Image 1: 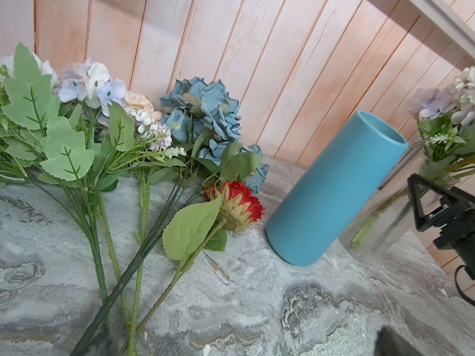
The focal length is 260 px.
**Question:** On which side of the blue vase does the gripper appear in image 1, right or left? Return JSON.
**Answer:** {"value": "left"}

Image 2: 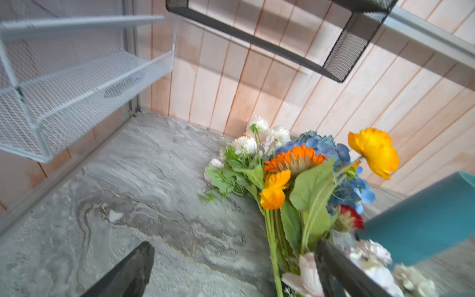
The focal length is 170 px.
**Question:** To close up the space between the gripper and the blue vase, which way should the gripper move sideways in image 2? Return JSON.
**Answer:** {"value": "right"}

